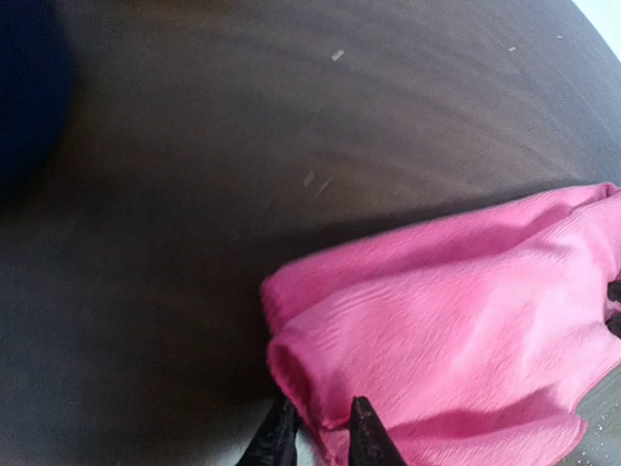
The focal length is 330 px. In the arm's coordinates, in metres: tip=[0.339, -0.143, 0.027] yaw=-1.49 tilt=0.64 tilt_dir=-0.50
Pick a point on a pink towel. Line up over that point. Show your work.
Pink towel: pixel (462, 320)
Going straight down, the gripper lands at: (322, 412)
Offset right in the image ≈ 0.060 m
Offset up in the image ≈ 0.025 m
Image right, in the arm's axes = (cos(yaw), sin(yaw)) = (cos(-1.49), sin(-1.49)) = (0.081, -0.997)
Image up, in the arm's axes = (-sin(yaw), cos(yaw)) = (0.997, 0.081)
Move = offset right × image right + offset up × image up = 0.060 × (0.081, -0.997) + 0.025 × (0.997, 0.081) = (0.030, -0.058) m
Target = tip + move = (0.339, -0.143) + (0.030, -0.058) = (0.369, -0.201) m
Length of the move = √(0.030² + (-0.058)²) = 0.065 m
Lined up before moving (within 0.02 m)? 0.065 ≥ 0.02, so no
